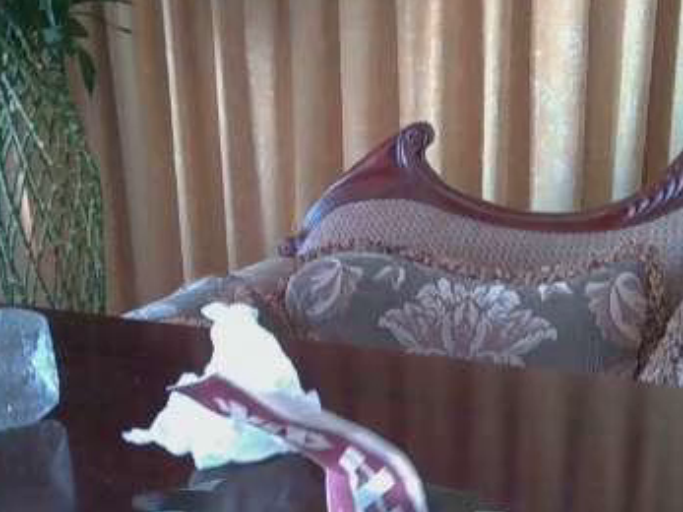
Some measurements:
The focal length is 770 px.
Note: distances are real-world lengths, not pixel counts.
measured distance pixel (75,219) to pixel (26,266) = 0.7 feet
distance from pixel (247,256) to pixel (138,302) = 1.7 feet
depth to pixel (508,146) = 7.1 feet
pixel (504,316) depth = 4.6 feet
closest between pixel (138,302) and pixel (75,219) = pixel (75,219)
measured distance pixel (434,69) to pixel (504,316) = 3.3 feet
